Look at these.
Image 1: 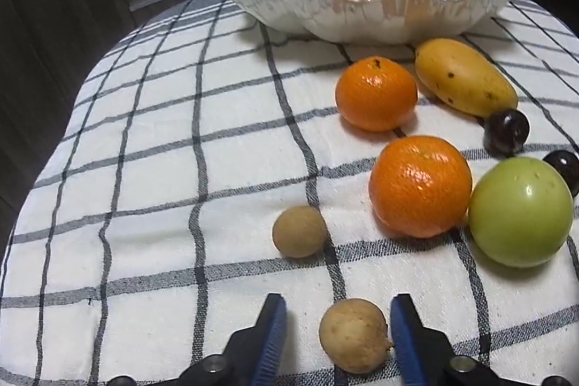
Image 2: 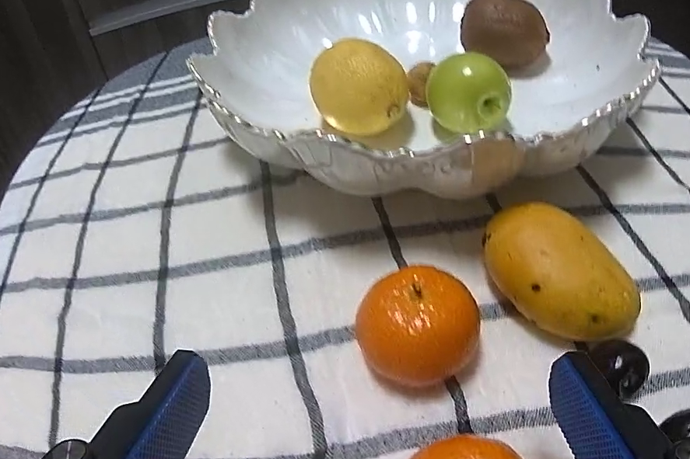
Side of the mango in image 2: right.
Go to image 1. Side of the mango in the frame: right.
